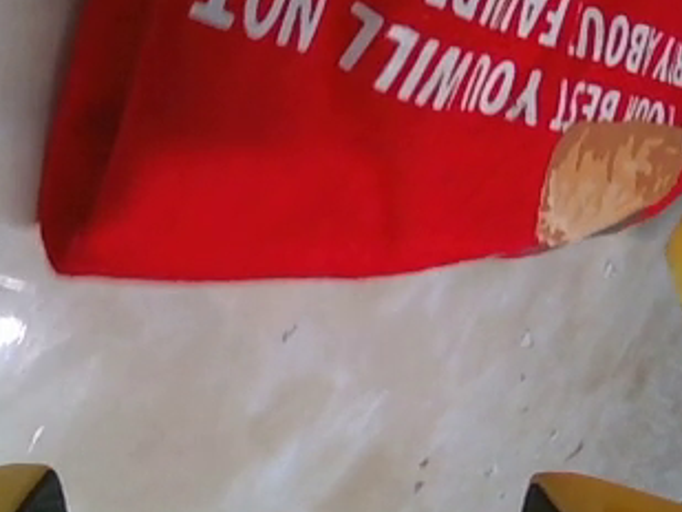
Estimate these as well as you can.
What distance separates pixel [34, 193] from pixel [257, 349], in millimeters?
65 millimeters
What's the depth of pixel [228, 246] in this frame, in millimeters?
120 millimeters
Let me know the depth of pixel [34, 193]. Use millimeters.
111 millimeters
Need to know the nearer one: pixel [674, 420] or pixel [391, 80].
Pixel [391, 80]
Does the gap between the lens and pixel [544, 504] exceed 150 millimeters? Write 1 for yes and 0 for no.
0
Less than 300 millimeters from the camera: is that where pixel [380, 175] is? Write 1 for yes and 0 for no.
1
